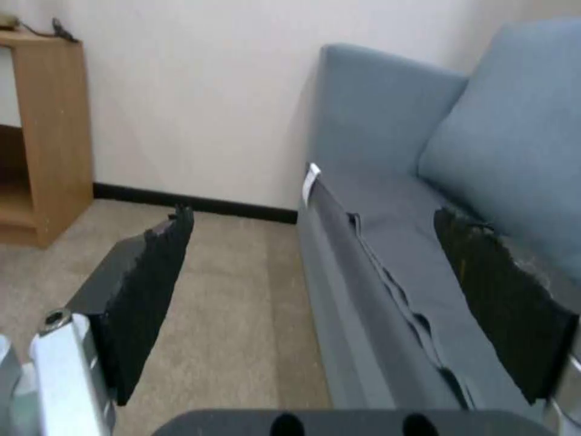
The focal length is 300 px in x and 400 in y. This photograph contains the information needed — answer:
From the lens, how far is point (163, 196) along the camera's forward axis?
119.7 centimetres

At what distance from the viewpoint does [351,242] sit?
0.575m

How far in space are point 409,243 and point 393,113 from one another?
0.599m

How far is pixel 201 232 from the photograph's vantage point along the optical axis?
1.106 m

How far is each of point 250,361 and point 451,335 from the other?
48.1 cm

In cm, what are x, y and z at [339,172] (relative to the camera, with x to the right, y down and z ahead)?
(14.6, -10.8, 89.3)

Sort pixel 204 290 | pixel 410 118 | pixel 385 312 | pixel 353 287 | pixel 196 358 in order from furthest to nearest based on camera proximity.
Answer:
pixel 410 118 > pixel 204 290 > pixel 196 358 > pixel 353 287 > pixel 385 312

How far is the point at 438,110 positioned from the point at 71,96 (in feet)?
4.064

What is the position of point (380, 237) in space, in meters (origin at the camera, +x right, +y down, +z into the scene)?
(0.166, 0.023, 0.552)

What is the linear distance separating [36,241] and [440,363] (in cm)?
107.8

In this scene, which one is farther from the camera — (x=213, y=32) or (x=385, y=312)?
(x=213, y=32)

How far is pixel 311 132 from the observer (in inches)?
43.89

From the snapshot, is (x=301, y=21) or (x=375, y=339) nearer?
(x=375, y=339)

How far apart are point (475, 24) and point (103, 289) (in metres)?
1.424

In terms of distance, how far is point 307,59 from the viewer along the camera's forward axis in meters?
1.103

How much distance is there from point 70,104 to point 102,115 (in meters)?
0.125

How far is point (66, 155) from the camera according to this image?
37.45 inches

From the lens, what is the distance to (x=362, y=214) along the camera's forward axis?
2.032ft

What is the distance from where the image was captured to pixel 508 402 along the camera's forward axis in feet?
0.980

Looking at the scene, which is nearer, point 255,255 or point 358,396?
point 358,396

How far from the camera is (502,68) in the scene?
84.5 cm

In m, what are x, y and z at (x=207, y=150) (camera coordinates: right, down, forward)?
(-0.332, -0.208, 1.169)

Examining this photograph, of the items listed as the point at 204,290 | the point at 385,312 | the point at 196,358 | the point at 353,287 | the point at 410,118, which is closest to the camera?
the point at 385,312
